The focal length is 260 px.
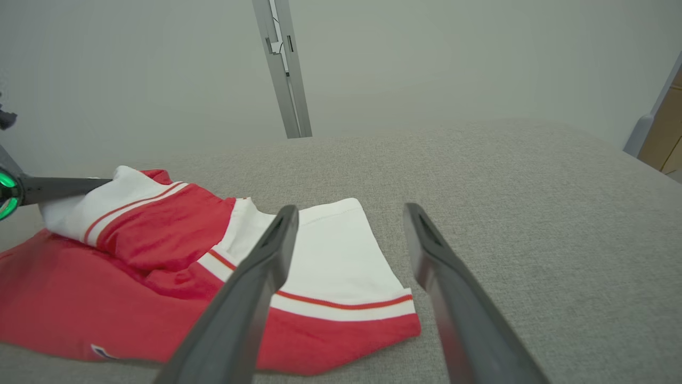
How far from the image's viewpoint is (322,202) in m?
0.279

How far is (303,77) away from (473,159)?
504 millimetres

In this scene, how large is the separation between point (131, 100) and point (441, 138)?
0.818 meters

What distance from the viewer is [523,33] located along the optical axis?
0.595 m

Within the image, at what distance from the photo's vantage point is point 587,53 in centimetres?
60.7

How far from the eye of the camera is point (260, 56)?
0.647 metres

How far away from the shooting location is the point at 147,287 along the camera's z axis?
194 mm

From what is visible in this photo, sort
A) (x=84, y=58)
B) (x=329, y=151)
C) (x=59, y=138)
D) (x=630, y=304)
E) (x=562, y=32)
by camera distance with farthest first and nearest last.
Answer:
(x=59, y=138) > (x=84, y=58) > (x=562, y=32) > (x=329, y=151) > (x=630, y=304)

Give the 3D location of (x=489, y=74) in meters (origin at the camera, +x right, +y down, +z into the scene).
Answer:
(0.377, -0.294, 0.651)

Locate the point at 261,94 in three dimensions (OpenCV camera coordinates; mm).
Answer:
(-209, -259, 700)

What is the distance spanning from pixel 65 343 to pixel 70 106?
2.892 ft

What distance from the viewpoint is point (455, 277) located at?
0.236ft

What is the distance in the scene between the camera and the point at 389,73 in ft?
2.168

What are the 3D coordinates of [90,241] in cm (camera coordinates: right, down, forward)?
(-21.5, 4.3, 21.9)

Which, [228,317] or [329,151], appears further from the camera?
[329,151]

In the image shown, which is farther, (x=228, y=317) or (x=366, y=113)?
(x=366, y=113)

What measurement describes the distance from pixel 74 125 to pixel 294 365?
1.024m

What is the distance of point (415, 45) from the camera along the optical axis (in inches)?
24.50

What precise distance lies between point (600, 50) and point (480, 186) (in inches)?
26.47

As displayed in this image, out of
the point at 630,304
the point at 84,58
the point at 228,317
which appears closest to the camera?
the point at 228,317

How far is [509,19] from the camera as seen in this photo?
58.1 centimetres

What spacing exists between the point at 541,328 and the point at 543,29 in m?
0.718

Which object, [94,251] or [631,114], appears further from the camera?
[631,114]
